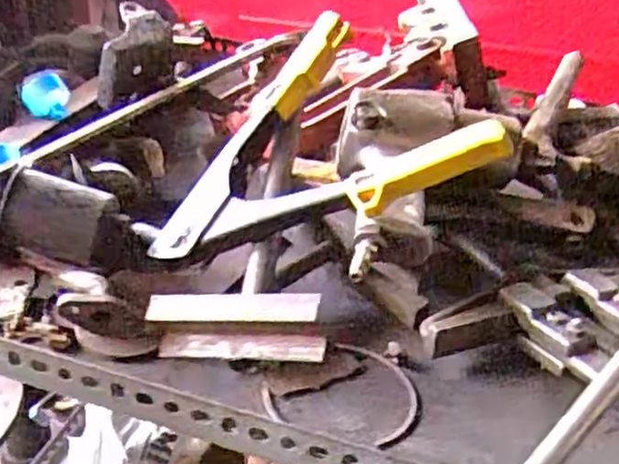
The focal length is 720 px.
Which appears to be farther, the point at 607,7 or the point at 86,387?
the point at 607,7

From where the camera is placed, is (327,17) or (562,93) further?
(562,93)

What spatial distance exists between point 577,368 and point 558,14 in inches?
62.42

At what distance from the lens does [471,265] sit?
0.638m

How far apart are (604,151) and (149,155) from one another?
0.403m

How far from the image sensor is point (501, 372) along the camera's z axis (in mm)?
494

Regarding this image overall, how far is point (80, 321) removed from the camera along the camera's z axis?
1.538ft

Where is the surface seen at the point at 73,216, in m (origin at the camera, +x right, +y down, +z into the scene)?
(-0.174, -0.011, 0.527)

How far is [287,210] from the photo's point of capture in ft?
1.627

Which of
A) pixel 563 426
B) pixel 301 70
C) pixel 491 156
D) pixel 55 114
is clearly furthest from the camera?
pixel 55 114

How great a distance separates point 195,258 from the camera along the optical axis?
52.8 cm

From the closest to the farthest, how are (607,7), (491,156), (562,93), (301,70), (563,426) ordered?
(563,426)
(491,156)
(301,70)
(562,93)
(607,7)

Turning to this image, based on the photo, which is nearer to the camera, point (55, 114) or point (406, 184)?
point (406, 184)

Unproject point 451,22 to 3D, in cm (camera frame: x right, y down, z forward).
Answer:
(14.1, -20.8, 74.9)

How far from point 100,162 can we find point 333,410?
290 mm

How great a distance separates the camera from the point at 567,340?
466 millimetres

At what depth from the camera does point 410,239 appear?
486 millimetres

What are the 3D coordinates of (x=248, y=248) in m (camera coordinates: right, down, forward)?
(-0.045, 0.013, 0.522)

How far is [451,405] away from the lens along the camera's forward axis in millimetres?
468

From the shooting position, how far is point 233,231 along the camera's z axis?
51.0cm

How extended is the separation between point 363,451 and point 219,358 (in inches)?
4.43

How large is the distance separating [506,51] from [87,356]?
66.70 inches

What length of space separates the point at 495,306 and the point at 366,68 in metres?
0.334
